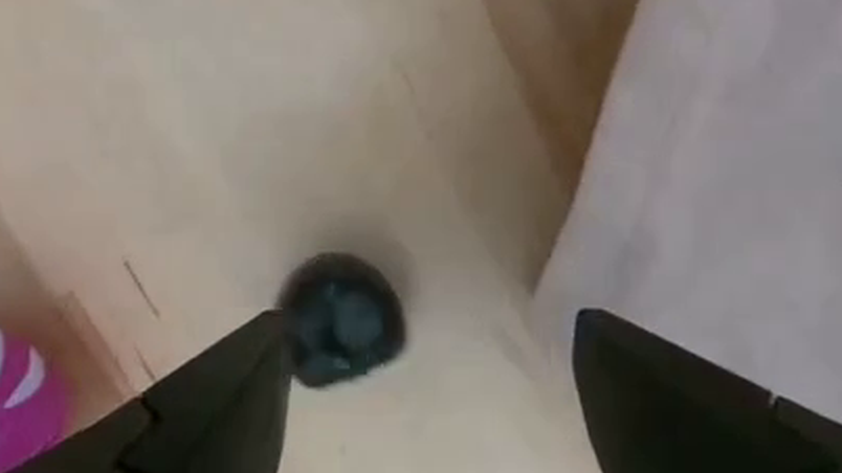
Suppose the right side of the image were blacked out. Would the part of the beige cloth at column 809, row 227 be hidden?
Yes
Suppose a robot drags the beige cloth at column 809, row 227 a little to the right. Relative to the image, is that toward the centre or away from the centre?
Away from the centre
